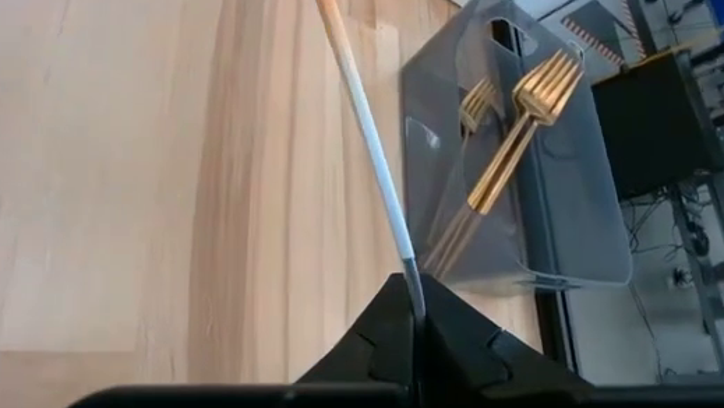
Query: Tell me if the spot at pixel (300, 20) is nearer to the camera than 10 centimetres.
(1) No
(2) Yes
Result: (1)
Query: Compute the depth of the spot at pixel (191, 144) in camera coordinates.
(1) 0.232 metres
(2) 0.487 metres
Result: (1)
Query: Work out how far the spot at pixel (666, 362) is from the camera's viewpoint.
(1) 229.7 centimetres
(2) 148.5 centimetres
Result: (1)
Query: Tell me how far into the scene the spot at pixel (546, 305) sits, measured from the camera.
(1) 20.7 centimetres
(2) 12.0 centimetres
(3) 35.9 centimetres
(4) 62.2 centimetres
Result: (3)
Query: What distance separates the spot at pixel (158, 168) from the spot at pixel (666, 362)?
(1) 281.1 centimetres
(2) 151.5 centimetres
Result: (1)
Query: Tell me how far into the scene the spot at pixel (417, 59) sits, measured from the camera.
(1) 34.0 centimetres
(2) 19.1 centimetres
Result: (1)
